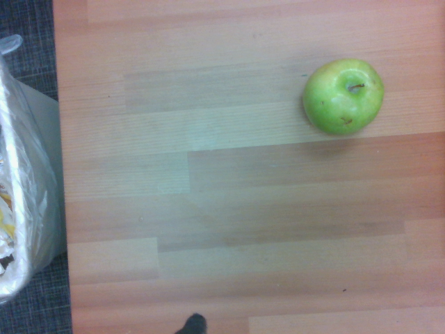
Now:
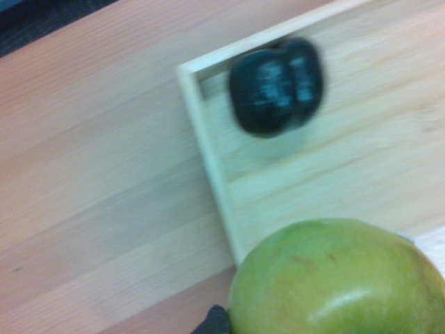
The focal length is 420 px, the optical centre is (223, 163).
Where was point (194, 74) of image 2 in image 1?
out of view
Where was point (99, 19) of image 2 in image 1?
out of view
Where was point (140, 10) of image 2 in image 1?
out of view
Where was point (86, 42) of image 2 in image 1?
out of view
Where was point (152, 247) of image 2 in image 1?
[399, 91]
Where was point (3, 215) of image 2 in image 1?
[310, 32]
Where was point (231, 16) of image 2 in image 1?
out of view
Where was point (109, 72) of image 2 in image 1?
out of view
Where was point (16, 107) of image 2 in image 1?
out of view
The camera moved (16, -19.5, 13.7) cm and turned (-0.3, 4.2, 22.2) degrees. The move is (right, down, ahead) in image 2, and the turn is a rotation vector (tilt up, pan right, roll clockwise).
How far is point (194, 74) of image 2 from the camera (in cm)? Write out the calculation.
Same point in image 1: out of view, so can't triangulate
Depth ≈ 28.8 cm
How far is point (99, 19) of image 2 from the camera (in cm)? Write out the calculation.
Same point in image 1: out of view, so can't triangulate
Depth ≈ 31.2 cm
